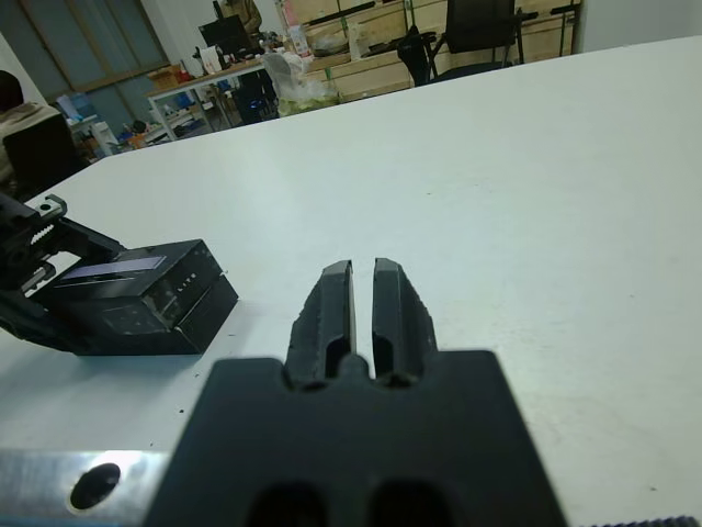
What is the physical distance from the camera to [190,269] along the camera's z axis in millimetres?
185

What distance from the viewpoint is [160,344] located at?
0.186 meters

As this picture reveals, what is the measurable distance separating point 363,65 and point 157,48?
13.048 ft

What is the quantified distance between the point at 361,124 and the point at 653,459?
0.480m

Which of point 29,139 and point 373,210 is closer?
point 373,210

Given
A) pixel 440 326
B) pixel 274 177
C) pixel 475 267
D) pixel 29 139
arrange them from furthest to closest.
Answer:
pixel 29 139, pixel 274 177, pixel 475 267, pixel 440 326

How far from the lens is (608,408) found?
0.383ft

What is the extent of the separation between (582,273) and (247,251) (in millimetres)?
234

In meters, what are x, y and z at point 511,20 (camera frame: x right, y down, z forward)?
(0.857, -1.503, 1.843)

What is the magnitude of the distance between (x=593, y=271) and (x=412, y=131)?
29.9cm

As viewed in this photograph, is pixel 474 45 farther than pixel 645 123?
Yes

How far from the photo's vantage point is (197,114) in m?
3.951

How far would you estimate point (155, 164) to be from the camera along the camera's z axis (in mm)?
600

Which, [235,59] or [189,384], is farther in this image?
[235,59]

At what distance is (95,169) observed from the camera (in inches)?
27.79

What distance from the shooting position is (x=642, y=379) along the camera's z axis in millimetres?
121

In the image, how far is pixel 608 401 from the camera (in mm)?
119

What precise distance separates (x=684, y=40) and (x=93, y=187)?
98.5 cm

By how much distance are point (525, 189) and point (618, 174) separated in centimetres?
6.1

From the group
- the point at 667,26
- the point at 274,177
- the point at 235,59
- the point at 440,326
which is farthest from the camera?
the point at 235,59

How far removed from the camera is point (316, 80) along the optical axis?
2.332m

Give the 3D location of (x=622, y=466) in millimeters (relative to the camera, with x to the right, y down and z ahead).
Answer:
(83, 59, 102)

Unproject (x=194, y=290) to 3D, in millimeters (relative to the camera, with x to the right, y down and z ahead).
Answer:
(-96, 5, 187)
